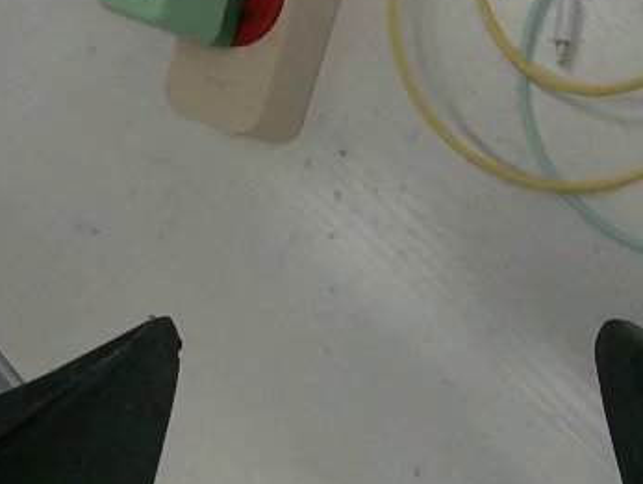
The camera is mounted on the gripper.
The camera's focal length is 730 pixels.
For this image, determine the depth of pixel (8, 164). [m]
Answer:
Roughly 0.365 m
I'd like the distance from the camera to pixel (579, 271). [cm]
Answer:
Roughly 23.9 cm
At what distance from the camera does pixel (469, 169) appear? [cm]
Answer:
Roughly 25.6 cm
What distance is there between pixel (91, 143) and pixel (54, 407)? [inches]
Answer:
Roughly 10.1 in
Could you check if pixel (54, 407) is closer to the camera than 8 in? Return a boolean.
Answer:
True
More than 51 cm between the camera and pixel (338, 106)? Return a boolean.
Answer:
False
